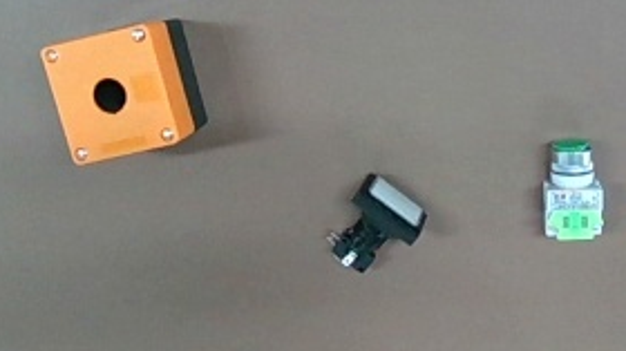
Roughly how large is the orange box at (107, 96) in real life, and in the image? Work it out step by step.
Real span: about 8.4 cm
Edge pixels: (60, 108), (192, 75)
Span in the image = sqrt((192 - 60)^2 + (108 - 75)^2) = 136 px
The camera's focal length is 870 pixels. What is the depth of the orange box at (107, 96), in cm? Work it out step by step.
Depth = focal length * real span / span in the image = 870 * 8.4 / 136 = 53.7 cm
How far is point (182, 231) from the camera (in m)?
0.614
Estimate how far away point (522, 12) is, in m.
0.576
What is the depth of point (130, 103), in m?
0.533
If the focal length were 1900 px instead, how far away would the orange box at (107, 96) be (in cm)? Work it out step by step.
Depth = focal length * real span / span in the image = 1900 * 8.4 / 136 = 117.4 cm
